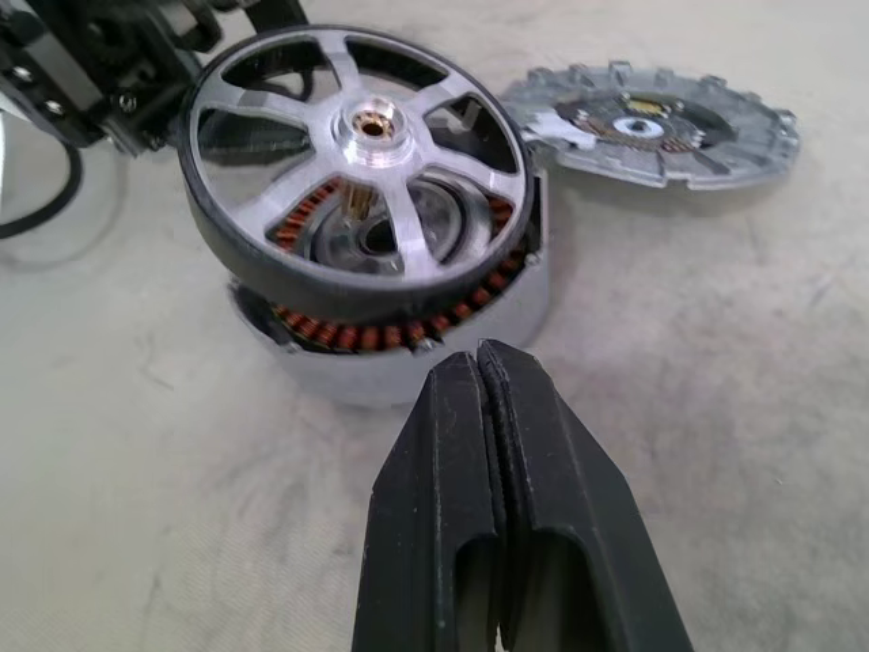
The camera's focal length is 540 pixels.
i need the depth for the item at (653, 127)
Approximately 17.1 centimeters

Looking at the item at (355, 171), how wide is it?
Approximately 8.3 centimeters

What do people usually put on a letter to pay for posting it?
A postage stamp

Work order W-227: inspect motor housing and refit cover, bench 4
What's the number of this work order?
The work order number is W-227.

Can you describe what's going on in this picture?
A motor-like assembly sits partly taken apart on a pale, marked surface, with a spoked metal wheel tilted on top of a ring of copper coils. A flat grey metal disc lies behind it to the right, and some black mechanical hardware with a cable is at the upper left. Dark gripper fingers reach in from the bottom.

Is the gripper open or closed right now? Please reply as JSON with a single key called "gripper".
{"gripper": "closed"}

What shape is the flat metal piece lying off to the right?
It is a round disc with a notched, toothed edge.

